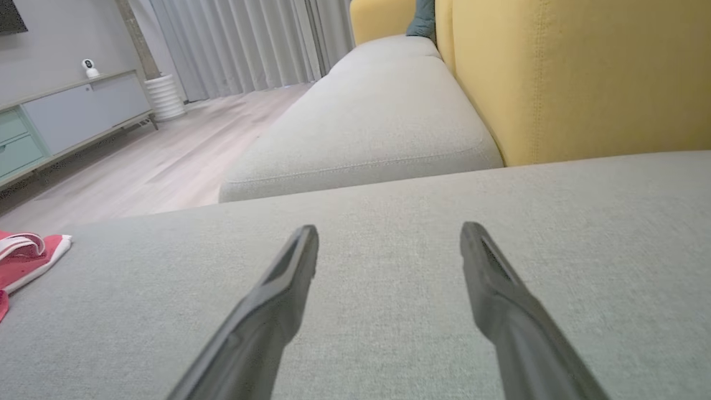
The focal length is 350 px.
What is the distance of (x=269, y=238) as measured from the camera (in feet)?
1.27

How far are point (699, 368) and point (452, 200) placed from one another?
0.24 metres

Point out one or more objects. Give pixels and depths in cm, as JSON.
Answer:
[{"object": "low cabinet", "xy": [33, 128], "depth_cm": 212.5}]

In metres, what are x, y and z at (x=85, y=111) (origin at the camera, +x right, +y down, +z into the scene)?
(-1.790, -0.587, 2.462)

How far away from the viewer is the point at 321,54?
3.71 meters

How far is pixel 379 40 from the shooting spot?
8.185 feet

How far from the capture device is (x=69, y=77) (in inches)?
107.58

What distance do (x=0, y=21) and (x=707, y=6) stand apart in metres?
3.33

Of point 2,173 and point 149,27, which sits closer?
point 2,173

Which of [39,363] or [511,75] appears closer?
[39,363]

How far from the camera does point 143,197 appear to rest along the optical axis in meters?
1.73

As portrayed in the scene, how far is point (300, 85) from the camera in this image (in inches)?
149.52

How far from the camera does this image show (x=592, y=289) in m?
0.23

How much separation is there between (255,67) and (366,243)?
13.005ft

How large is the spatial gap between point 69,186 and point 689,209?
272.9 cm

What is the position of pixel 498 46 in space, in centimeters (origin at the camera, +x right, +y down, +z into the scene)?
(26.2, -28.0, 62.7)

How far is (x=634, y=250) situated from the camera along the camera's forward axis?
0.26 meters

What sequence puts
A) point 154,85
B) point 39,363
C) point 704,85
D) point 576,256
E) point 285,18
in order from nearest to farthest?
point 576,256 < point 39,363 < point 704,85 < point 154,85 < point 285,18
